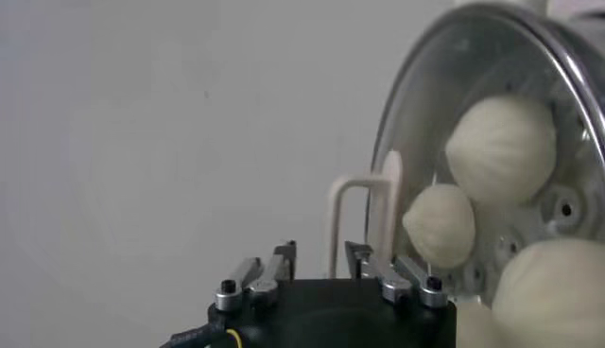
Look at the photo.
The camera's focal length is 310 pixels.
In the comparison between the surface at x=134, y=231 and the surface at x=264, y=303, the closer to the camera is the surface at x=264, y=303.
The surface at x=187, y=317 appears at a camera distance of 20 in.
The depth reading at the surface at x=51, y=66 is 18 in.
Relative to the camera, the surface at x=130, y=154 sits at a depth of 19 in.
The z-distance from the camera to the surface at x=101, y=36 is 18 in.
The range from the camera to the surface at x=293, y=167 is 19 in.
